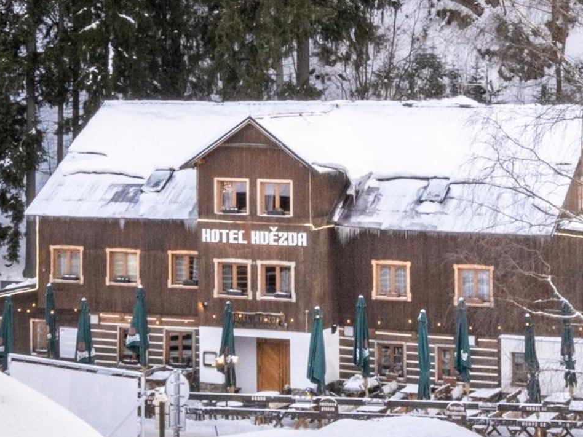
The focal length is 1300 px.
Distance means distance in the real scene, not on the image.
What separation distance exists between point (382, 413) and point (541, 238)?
18.0 feet

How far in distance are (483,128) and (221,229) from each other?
18552mm

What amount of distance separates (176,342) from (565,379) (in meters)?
10.9

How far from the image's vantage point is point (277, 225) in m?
33.9

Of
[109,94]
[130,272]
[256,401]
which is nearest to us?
[256,401]

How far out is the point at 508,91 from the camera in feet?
163

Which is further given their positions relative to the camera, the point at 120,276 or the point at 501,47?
the point at 501,47

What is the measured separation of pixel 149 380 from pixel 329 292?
5923 millimetres

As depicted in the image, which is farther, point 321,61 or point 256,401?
point 321,61

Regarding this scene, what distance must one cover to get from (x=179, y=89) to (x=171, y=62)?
1.22 m

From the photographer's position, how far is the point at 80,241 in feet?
118

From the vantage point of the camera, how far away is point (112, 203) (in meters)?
35.7

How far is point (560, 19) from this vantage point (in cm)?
3115

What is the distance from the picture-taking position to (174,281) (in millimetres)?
35383

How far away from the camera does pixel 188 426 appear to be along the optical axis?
28801 mm

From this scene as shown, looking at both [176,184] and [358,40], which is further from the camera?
[358,40]

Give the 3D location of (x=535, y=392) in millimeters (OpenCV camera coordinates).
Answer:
(5453, 3891, 29117)

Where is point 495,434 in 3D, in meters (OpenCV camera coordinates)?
(4.35, 4.61, 27.79)

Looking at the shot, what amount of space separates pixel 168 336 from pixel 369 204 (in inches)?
261

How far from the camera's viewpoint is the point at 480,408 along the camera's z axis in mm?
28300

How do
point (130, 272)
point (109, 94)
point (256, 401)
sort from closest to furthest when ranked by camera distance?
1. point (256, 401)
2. point (130, 272)
3. point (109, 94)

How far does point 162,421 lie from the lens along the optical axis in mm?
24273

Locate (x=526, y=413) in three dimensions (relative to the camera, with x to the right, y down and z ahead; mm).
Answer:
(5125, 4260, 28370)
